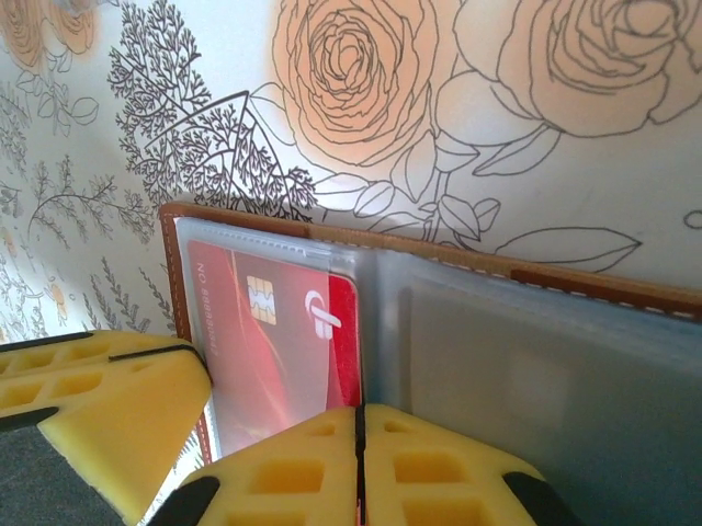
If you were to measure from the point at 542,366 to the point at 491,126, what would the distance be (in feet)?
0.130

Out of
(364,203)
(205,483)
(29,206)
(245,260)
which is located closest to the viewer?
(205,483)

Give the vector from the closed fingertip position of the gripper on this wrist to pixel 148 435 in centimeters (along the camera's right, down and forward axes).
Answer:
(-5.4, 0.9, 1.5)

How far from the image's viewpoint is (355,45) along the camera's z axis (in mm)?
76

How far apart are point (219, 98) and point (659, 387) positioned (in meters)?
0.103

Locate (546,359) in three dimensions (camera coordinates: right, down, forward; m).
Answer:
(0.032, 0.016, 0.070)

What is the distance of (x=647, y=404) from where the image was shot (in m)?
0.062

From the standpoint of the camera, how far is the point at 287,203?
0.098 meters

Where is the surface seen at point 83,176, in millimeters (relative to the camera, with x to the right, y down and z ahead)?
(-100, -32, 157)

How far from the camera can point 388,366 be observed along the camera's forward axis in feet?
0.296

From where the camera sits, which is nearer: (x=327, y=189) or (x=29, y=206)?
(x=327, y=189)

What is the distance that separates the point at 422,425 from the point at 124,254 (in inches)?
5.04

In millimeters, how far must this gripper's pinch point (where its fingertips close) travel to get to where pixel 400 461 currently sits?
25

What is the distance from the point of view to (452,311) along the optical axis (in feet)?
0.256

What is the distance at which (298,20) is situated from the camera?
81 mm

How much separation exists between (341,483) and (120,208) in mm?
128

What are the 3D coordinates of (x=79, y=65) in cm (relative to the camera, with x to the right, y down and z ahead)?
(-8.7, -6.3, 13.5)

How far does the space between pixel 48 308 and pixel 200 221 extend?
0.175 metres

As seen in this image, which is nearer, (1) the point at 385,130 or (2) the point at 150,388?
(1) the point at 385,130

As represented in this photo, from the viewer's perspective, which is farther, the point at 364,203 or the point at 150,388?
the point at 150,388

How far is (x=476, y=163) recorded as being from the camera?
0.228 feet

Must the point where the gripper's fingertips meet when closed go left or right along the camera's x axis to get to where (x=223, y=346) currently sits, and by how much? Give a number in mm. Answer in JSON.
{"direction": "left", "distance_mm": 39}

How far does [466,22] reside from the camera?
0.064m

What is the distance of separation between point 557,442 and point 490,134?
2.06 inches

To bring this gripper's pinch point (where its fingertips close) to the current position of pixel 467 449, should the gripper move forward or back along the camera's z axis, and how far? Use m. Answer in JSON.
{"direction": "back", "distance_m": 0.023}

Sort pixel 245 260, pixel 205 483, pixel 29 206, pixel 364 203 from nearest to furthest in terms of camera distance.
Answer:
pixel 205 483
pixel 364 203
pixel 245 260
pixel 29 206

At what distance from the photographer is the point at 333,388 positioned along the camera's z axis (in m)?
0.097
